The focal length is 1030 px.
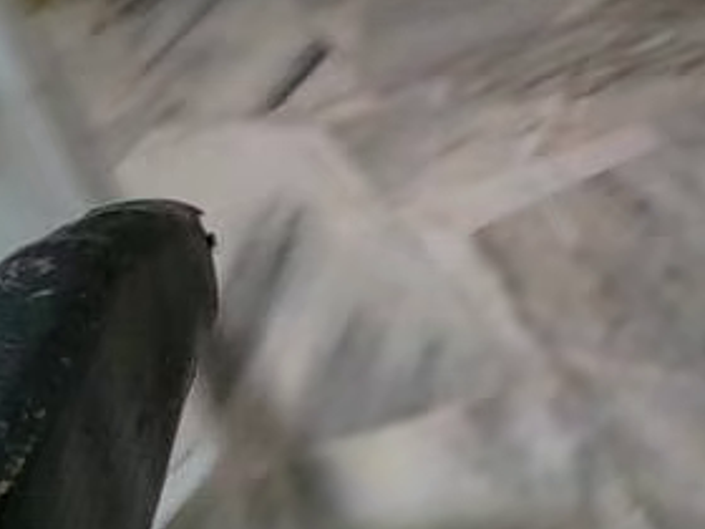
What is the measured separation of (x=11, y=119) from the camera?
0.567 meters

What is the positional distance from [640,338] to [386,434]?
0.956 ft

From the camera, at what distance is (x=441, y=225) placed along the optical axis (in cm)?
129.2

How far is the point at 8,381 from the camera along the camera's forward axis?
67 mm

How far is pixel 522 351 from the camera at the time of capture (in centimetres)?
111.8

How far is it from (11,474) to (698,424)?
40.20 inches

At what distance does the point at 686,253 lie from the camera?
1.170 m

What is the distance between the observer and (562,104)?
4.674 ft

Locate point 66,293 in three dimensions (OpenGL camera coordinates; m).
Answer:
(-0.020, -0.002, -0.076)

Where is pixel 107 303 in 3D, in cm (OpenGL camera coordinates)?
(-1.8, -0.3, -7.7)

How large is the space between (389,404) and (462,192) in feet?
1.132

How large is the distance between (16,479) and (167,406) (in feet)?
0.101

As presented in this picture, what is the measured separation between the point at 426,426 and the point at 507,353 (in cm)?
12.5

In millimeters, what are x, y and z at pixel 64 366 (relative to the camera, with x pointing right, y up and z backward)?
(-19, -7, -70)

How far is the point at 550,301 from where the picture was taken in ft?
3.810

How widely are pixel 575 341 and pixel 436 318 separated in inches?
6.38

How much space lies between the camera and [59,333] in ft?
0.235

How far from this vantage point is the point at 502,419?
1060 mm
